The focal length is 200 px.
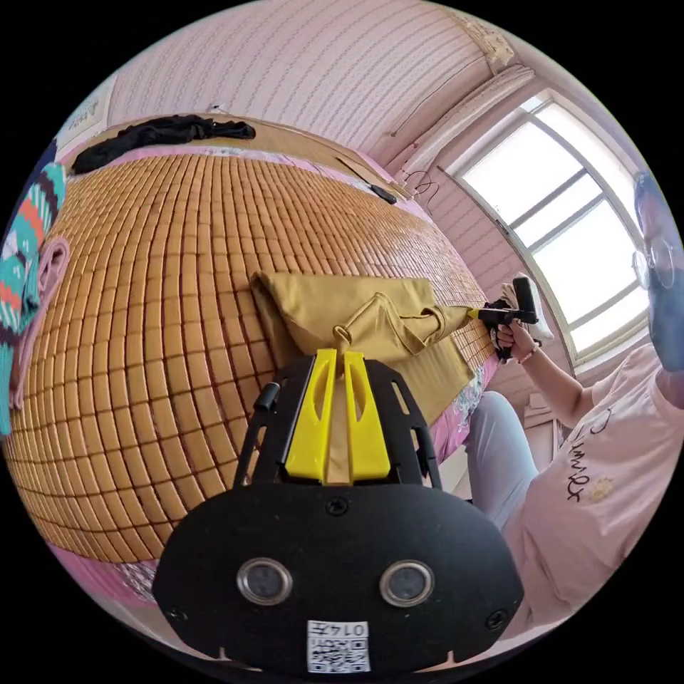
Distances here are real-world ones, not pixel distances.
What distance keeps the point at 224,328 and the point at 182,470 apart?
0.165 metres

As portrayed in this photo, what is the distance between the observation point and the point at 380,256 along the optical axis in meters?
0.504

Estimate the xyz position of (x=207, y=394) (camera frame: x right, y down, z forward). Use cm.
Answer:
(-14.4, 4.7, 17.9)

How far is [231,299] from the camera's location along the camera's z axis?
0.783 ft

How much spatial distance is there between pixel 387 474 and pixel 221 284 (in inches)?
11.42

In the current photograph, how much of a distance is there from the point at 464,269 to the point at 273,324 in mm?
1188

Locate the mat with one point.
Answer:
(157,285)

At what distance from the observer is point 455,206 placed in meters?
1.404

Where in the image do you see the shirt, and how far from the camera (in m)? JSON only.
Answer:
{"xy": [335, 306], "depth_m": 0.327}

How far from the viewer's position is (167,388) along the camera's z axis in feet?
0.510

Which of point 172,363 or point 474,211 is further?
point 474,211

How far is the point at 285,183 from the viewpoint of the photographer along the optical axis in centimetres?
44.0

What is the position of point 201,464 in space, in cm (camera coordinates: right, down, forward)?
(-14.0, 11.1, 14.6)

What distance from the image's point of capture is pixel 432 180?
1450 millimetres

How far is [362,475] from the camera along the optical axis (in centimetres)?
6.0

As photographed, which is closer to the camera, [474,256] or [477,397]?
[477,397]

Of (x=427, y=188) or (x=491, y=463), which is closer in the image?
(x=491, y=463)

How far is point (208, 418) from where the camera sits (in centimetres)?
17.0
